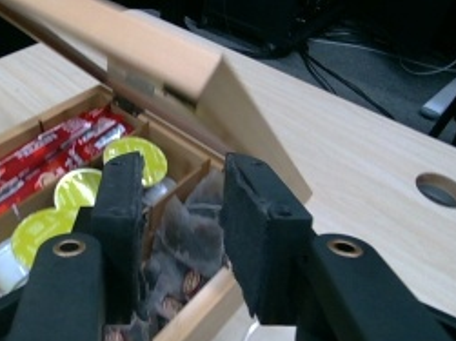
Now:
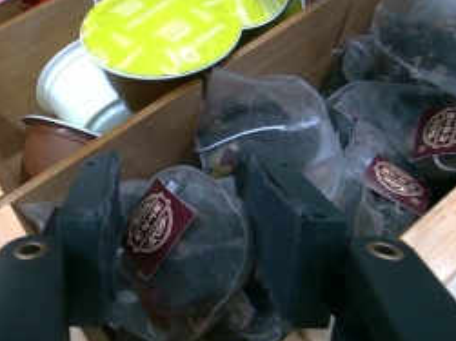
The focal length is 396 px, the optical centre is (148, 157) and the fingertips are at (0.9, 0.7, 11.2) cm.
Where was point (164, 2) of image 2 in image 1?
[54, 225]
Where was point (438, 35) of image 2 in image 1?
[185, 236]
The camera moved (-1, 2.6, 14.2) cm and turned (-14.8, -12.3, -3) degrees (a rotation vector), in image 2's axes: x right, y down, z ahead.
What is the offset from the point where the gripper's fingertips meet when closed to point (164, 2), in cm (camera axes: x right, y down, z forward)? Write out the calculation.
In image 1: (54, 225)
Lens distortion: small
Without the rotation = (54, 225) rotated by (14.8, 12.3, 3) degrees = (141, 119)
Parallax in y = 119 - 2 = 117 px
Pixels from centre = 119 - 157 = -38 px
Depth = (focal length * move down - pixels from centre * move ahead) / parallax = (396 * 2.6 - (-38) * 14.2) / 117 = (1029.6 - (-539.6)) / 117 = 1569.2 / 117 = 13.4 cm
Right of the camera = (x - centre x) * depth / focal length = (164 - 148) * 13.4 / 396 = 0.5 cm
Down from the camera = (y - centre y) * depth / focal length = (2 - 157) * 13.4 / 396 = -5.2 cm
Offset = (right, down, depth) - fingertips = (0.5, -5.2, 13.4) - (0.9, 0.7, 11.2) = (-0.4, -5.9, 2.2) cm
Between the fingers? no
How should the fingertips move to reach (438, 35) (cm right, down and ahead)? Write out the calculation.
In image 1: (185, 236)
Lens distortion: small
Without the rotation = (185, 236) rotated by (14.8, 12.3, 3) degrees = (271, 138)
Parallax in x = 271 - 438 = -167 px
Pixels from centre = 271 - 148 = 123 px
Depth = (focal length * move right - pixels from centre * move ahead) / parallax = (396 * (-1) - 123 * 14.2) / (-167) = (-396 - 1746.6) / (-167) = -2142.6 / (-167) = 12.8 cm
Right of the camera ~ 9.5 cm
Down from the camera ~ -4.0 cm
Offset = (right, down, depth) - fingertips = (9.5, -4.0, 12.8) - (0.9, 0.7, 11.2) = (8.6, -4.7, 1.6) cm
Between the fingers? no
